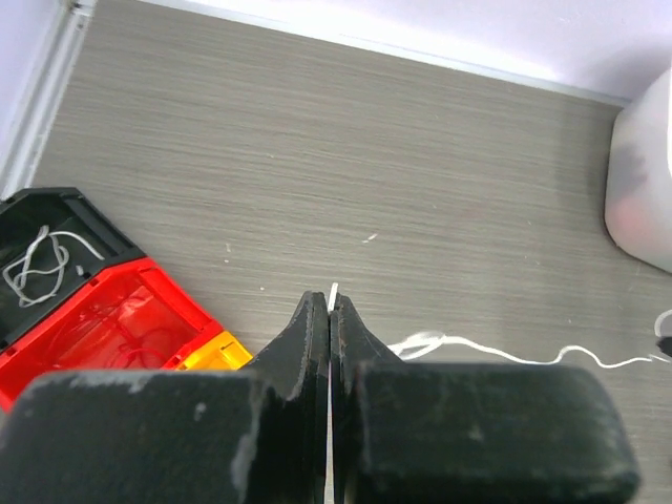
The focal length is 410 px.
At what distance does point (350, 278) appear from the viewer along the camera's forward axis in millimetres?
531

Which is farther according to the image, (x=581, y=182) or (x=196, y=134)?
(x=581, y=182)

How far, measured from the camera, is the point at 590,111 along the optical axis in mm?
713

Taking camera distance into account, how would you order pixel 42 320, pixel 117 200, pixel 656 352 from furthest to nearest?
pixel 656 352, pixel 117 200, pixel 42 320

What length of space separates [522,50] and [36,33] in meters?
0.72

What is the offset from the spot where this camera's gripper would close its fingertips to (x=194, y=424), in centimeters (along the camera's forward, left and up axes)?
(-11.8, 0.8, 0.5)

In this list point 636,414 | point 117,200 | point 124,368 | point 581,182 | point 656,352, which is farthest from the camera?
point 581,182

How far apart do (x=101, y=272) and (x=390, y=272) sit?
335mm

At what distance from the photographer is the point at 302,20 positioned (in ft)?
2.12

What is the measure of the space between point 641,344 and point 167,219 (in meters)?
0.67

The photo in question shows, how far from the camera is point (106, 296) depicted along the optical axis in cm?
43.0

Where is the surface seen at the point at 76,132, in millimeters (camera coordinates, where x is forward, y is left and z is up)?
(523, 335, 156)

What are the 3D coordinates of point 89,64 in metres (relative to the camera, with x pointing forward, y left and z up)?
(0.557, 0.338, 0.259)

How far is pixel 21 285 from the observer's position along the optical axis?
17.85 inches

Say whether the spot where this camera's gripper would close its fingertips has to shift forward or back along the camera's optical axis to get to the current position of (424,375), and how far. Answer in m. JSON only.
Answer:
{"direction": "back", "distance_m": 0.115}

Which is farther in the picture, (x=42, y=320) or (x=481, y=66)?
(x=481, y=66)

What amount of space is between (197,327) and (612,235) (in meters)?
0.61

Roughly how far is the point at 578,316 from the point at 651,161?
0.763 feet

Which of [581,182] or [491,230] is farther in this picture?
[581,182]

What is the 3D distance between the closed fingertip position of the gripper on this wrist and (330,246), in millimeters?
392

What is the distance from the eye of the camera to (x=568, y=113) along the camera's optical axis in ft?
2.30

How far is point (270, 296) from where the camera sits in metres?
0.51

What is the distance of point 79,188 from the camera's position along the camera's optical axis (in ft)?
1.65

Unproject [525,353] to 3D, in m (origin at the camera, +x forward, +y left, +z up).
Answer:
(0.547, -0.251, -0.132)

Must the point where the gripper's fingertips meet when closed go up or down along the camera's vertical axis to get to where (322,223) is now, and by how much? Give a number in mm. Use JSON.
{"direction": "up", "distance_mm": 60}

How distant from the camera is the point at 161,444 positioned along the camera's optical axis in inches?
1.20

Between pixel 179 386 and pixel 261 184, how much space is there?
534 millimetres
